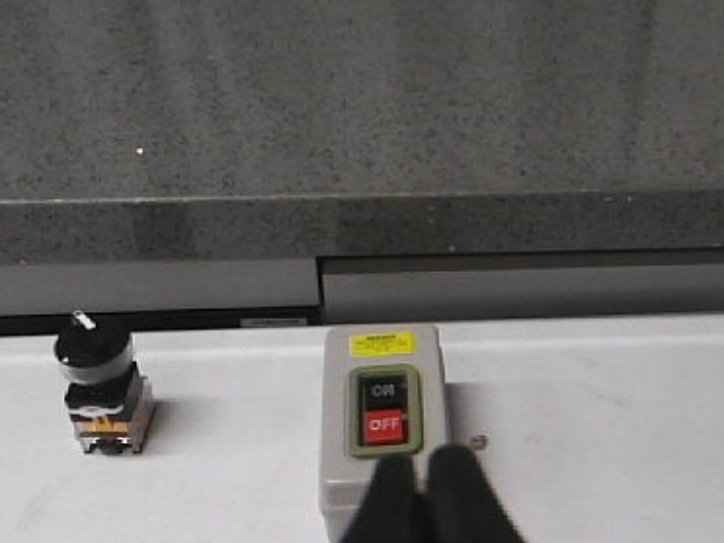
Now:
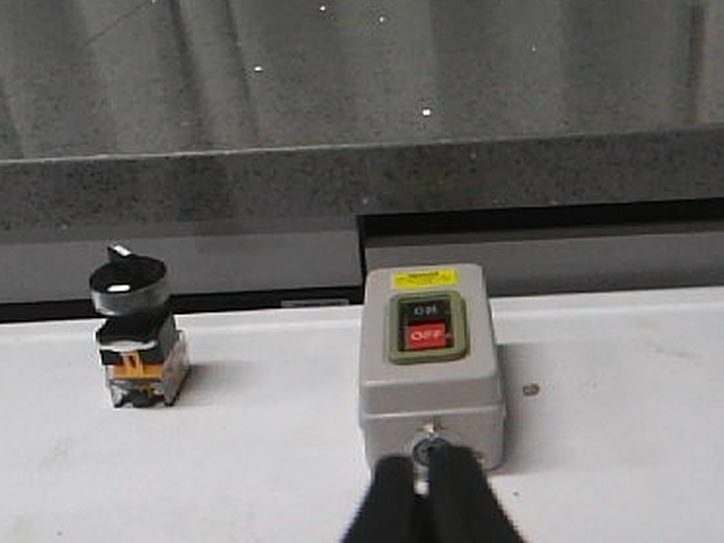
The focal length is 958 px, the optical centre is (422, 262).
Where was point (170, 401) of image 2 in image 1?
[138, 448]
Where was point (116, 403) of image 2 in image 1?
[85, 450]
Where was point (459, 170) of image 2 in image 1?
[417, 220]
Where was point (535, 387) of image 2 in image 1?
[483, 440]
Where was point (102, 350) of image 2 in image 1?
[71, 412]
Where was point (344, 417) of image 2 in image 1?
[306, 477]
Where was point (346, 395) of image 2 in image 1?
[307, 451]
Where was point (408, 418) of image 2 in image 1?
hidden
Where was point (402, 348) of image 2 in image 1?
[361, 442]
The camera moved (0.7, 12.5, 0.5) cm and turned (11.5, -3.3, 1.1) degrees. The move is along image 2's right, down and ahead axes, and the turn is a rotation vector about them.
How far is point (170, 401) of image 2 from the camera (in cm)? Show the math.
In image 1: (138, 448)
Lens distortion: small
Corrected for the turn = (138, 448) rotated by (-11.5, 3.3, -1.1) degrees = (187, 659)
Parallax in y = 659 - 401 = 258 px
Pixels from centre = 659 - 262 = 397 px
Depth = (focal length × move down - pixels from centre × move ahead) / parallax = (958 × 12.5 - 397 × 0.5) / 258 = (11975 - 198.5) / 258 = 11776.5 / 258 = 45.6 cm
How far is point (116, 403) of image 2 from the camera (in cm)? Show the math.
In image 1: (85, 450)
Lens distortion: small
Corrected for the turn = (85, 450) rotated by (-11.5, 3.3, -1.1) degrees = (133, 661)
Parallax in y = 661 - 403 = 258 px
Pixels from centre = 661 - 262 = 399 px
Depth = (focal length × move down - pixels from centre × move ahead) / parallax = (958 × 12.5 - 399 × 0.5) / 258 = (11975 - 199.5) / 258 = 11775.5 / 258 = 45.6 cm
